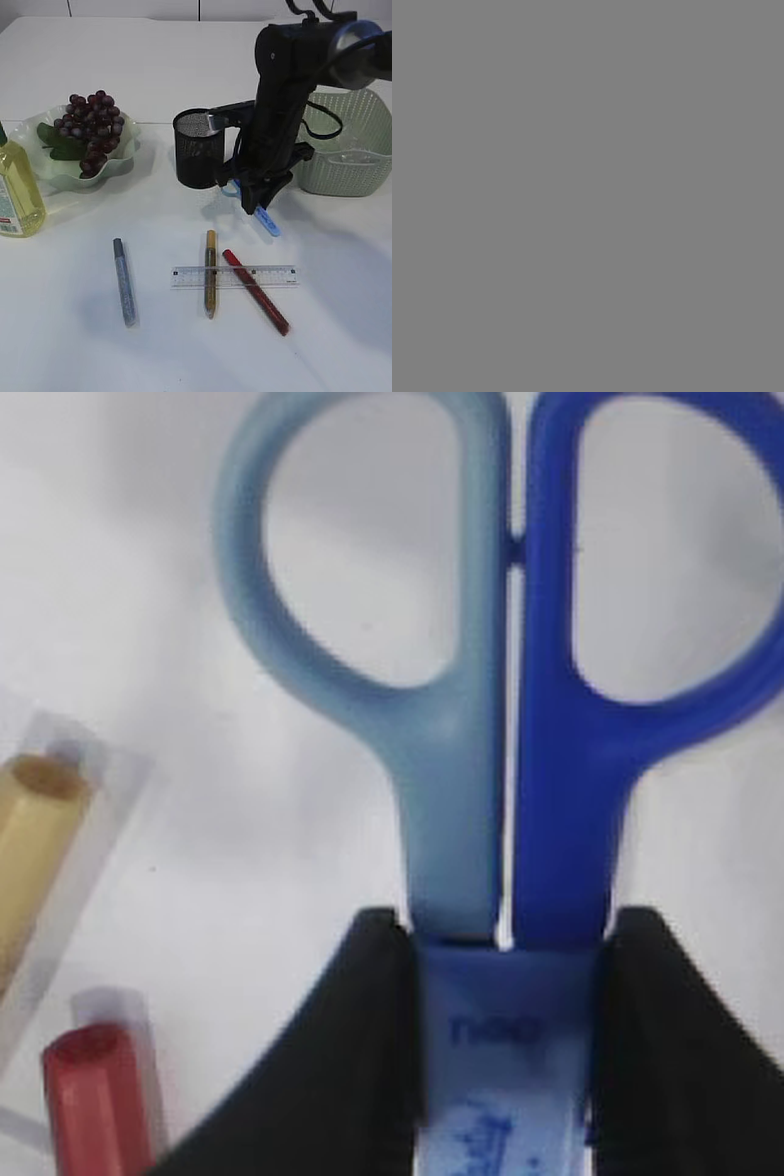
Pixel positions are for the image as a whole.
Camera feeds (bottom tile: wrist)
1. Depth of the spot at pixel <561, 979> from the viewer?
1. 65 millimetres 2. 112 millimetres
2
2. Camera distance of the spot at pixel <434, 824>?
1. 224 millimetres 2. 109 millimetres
2
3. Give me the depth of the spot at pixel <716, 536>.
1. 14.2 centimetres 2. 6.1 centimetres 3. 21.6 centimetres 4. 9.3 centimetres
1
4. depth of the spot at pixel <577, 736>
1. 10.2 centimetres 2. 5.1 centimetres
1
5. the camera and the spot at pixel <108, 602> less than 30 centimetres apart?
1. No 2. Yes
2
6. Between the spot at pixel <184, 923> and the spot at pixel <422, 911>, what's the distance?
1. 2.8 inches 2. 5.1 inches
1
